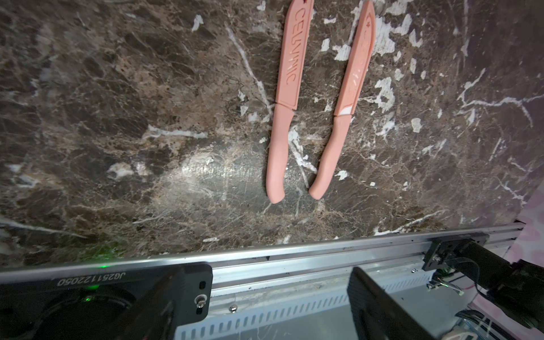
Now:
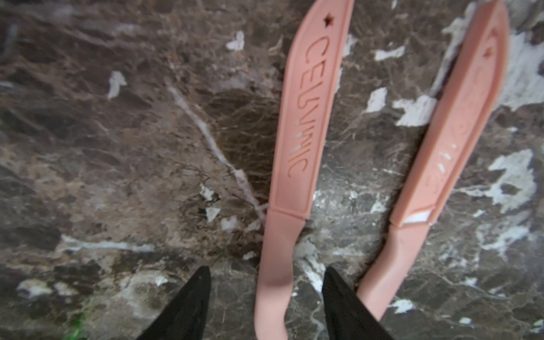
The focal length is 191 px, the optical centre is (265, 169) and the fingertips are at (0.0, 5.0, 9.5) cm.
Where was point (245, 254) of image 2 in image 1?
[260, 139]
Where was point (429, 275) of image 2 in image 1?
[354, 153]
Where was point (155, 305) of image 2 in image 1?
[204, 181]
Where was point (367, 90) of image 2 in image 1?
[321, 39]
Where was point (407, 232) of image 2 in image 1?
[341, 118]
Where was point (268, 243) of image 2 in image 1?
[275, 126]
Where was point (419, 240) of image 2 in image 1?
[347, 125]
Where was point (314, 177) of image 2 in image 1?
[298, 85]
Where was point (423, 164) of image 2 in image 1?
[346, 80]
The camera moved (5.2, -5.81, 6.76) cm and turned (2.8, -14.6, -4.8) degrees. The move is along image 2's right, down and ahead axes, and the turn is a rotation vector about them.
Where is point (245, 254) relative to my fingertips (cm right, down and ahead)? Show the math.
Same point in image 1: (260, 139)
Lens distortion: small
With the camera's turn undone = (260, 139) rotated by (-2.8, 14.6, 4.8) degrees = (311, 150)
Shift in y = 150 - 254 = -104 px
Pixels from centre = 150 - 169 = -19 px
Depth = (focal length * move down - pixels from centre * move ahead) / shift = (191 * (-5.81) - (-19) * 6.76) / (-104) = (-1109.71 - (-128.44)) / (-104) = -981.27 / (-104) = 9.4 cm
Right of the camera ~ -1.0 cm
Down from the camera ~ 3.9 cm
Offset = (right, down, depth) - fingertips = (-1.0, 3.9, 9.4) - (0.0, 5.0, 9.5) = (-1.0, -1.1, -0.1) cm
Is that point where the fingertips would close? maybe
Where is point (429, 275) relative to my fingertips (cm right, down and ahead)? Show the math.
Same point in image 1: (354, 153)
Lens distortion: small
With the camera's turn undone = (354, 153) rotated by (-2.8, 14.6, 4.8) degrees = (423, 172)
Shift in y = 172 - 275 = -103 px
Pixels from centre = 172 - 169 = 3 px
Depth = (focal length * move down - pixels from centre * move ahead) / shift = (191 * (-5.81) - 3 * 6.76) / (-103) = (-1109.71 - 20.28) / (-103) = -1129.99 / (-103) = 11.0 cm
Right of the camera ~ 9.5 cm
Down from the camera ~ 5.8 cm
Offset = (right, down, depth) - fingertips = (9.5, 5.8, 11.0) - (0.0, 5.0, 9.5) = (9.5, 0.8, 1.5) cm
Is that point where the fingertips would close? no
